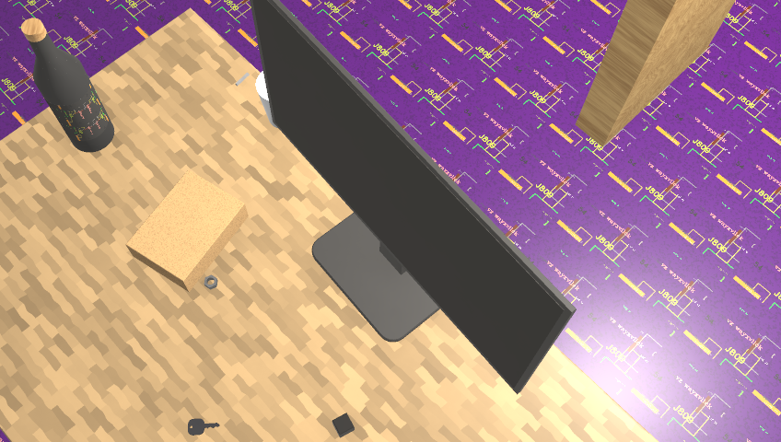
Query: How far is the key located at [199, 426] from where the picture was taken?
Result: 1.30 metres
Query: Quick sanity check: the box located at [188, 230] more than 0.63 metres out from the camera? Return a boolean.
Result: True
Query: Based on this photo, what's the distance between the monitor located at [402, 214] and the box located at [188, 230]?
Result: 0.40 metres
